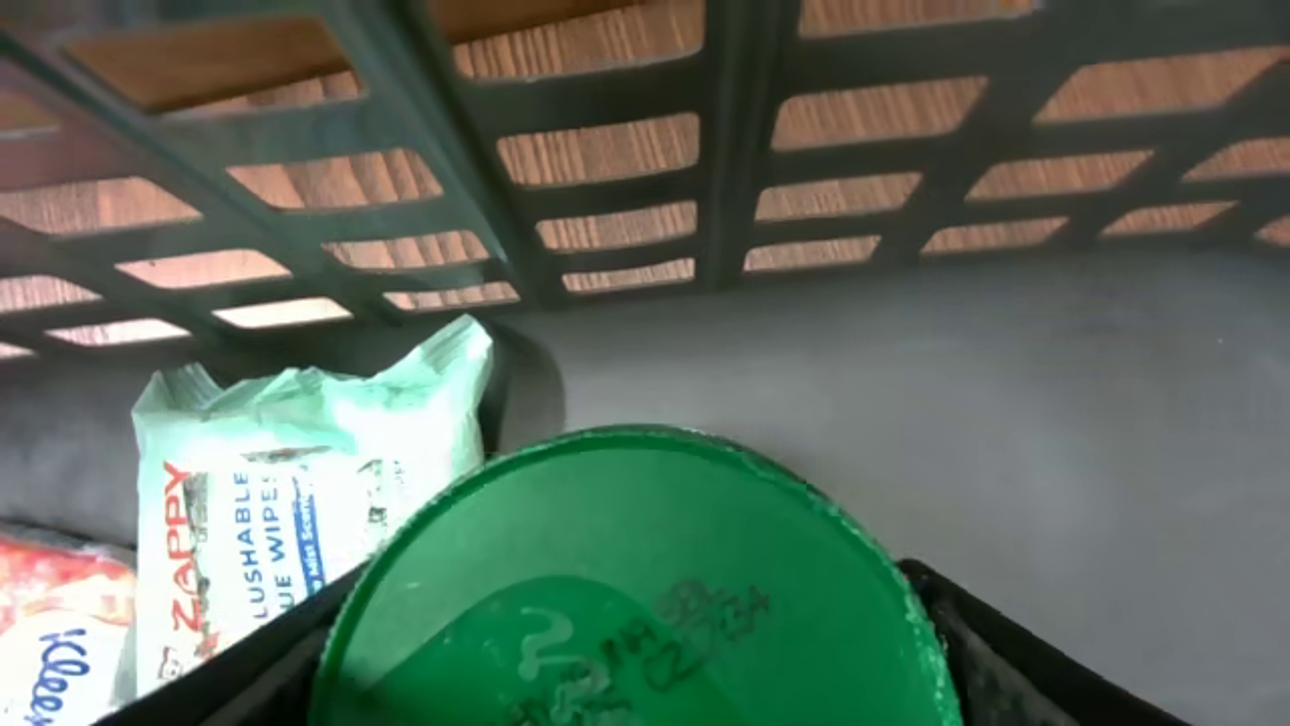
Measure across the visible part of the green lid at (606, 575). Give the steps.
True span ≈ 5.5 cm
Edge pixels: (365, 575), (901, 575)
Apparent span = 901 − 365 = 536 px
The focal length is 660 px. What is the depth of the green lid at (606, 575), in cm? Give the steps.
Depth = focal length × true span / apparent span = 660 × 5.5 / 536 = 6.8 cm
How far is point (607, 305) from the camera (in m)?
0.145
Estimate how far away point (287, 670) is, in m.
0.066
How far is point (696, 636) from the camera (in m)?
0.065
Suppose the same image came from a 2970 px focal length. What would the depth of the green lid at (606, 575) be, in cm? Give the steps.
Depth = focal length × true span / apparent span = 2970 × 5.5 / 536 = 30.5 cm
